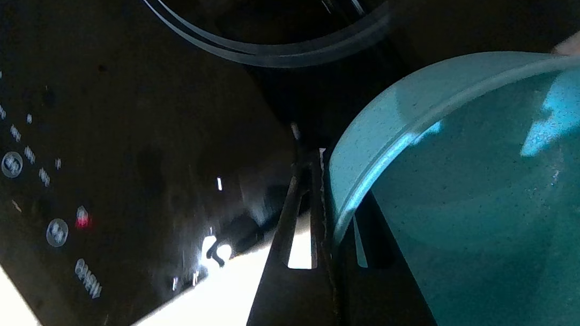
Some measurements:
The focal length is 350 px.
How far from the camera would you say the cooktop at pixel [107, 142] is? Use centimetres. 21.3 centimetres
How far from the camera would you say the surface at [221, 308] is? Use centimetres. 21.1 centimetres
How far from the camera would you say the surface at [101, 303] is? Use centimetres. 22.0 centimetres
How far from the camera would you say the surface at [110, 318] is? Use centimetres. 22.0 centimetres
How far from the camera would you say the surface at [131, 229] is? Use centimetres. 21.5 centimetres
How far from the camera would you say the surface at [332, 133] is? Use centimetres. 19.9 centimetres
